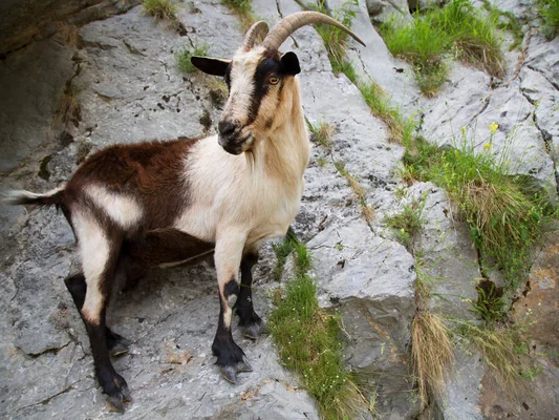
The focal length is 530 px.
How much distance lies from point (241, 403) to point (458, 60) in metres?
4.96

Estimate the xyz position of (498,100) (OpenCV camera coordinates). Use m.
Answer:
(2.39, -1.20, 5.83)

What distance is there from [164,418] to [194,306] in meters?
1.07

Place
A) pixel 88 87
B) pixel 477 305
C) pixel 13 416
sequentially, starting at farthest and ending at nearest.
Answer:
pixel 88 87, pixel 477 305, pixel 13 416

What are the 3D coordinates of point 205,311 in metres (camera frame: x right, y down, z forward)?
(-0.61, 0.82, 4.34)

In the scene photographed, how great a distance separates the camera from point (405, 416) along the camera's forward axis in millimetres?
4159

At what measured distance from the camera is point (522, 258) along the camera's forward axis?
4.60m

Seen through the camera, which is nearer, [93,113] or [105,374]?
[105,374]

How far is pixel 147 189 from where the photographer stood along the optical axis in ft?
13.2

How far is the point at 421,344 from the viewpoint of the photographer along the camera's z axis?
419 centimetres

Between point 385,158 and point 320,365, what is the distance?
2.34 metres

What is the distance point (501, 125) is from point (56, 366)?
186 inches

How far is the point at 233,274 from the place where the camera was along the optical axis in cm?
378

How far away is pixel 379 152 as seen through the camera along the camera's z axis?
17.8 ft

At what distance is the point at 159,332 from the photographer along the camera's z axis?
422cm

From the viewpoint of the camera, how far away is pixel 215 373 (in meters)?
3.76

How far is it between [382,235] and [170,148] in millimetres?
1957

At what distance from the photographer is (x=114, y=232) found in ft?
12.8

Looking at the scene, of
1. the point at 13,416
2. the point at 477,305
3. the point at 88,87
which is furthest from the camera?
the point at 88,87

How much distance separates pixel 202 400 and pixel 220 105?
10.1 feet

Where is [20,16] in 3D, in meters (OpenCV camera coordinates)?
(-2.13, -1.59, 4.38)

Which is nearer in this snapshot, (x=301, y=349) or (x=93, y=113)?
(x=301, y=349)

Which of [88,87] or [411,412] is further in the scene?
[88,87]
